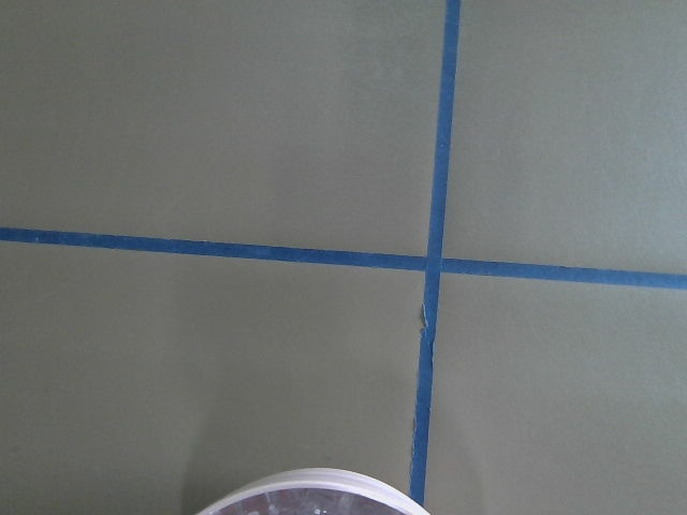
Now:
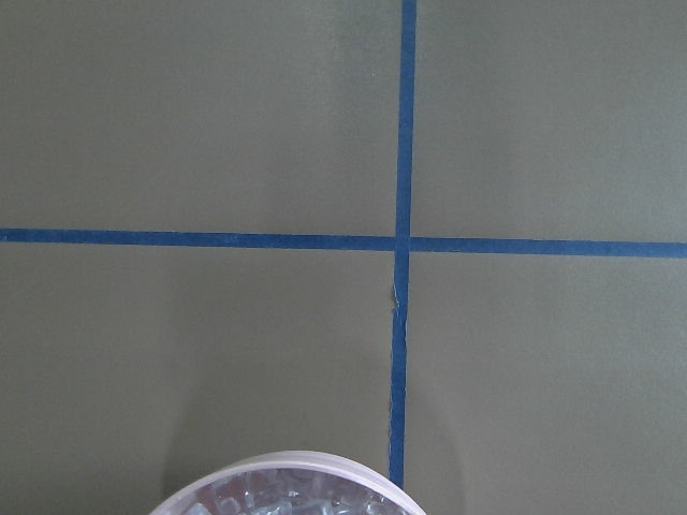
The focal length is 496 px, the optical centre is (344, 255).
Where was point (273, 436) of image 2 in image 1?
[296, 449]
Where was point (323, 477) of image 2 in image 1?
[349, 497]
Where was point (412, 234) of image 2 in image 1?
[444, 255]
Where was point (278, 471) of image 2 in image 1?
[304, 490]
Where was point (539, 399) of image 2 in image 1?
[563, 426]
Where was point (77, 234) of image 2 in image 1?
[110, 239]
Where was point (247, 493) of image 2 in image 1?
[272, 508]
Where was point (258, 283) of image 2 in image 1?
[288, 297]
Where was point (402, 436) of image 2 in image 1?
[425, 456]
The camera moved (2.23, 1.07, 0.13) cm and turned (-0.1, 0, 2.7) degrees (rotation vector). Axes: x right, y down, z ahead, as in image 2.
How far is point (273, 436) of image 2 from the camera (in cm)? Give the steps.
In image 1: (296, 449)
Lens distortion: small
Corrected for the turn = (296, 449) rotated by (0.1, 0, -2.7) degrees = (305, 450)
Disparity in x = 305 - 273 = 32 px
Pixels from centre = 305 - 344 = -39 px
Depth = (focal length * move right - pixels from centre * move ahead) / disparity = (496 * 2.23 - (-39) * 0.13) / 32 = (1106.08 - (-5.07)) / 32 = 1111.15 / 32 = 34.7 cm
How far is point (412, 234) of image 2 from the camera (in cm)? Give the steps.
In image 1: (444, 255)
Lens distortion: small
Corrected for the turn = (444, 255) rotated by (0.1, 0, -2.7) degrees = (444, 249)
Disparity in x = 444 - 412 = 32 px
Pixels from centre = 444 - 344 = 100 px
Depth = (focal length * move right - pixels from centre * move ahead) / disparity = (496 * 2.23 - 100 * 0.13) / 32 = (1106.08 - 13) / 32 = 1093.08 / 32 = 34.2 cm
